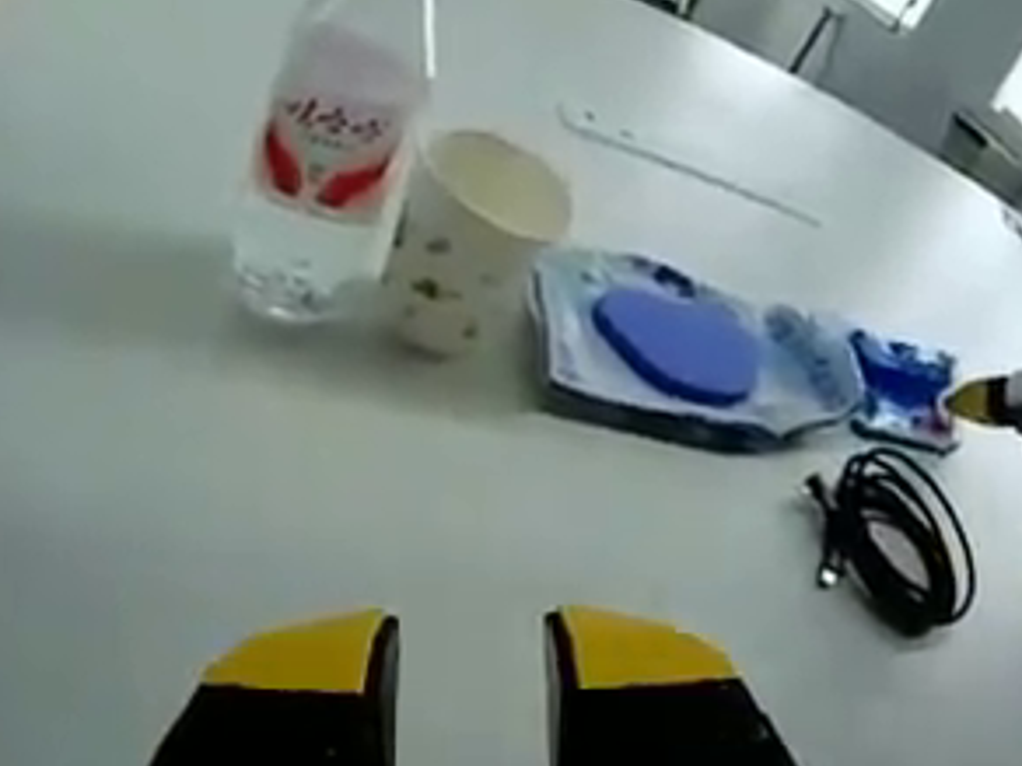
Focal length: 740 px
[request] If your eyes travel down the frame, which of the paper cup or the bottle located at 355,78 is the final one they meet?
[reply] the paper cup
[request] If the image centre were the origin and the x-axis pointed left, would the bottle located at 355,78's x value be positive or negative?
[reply] positive
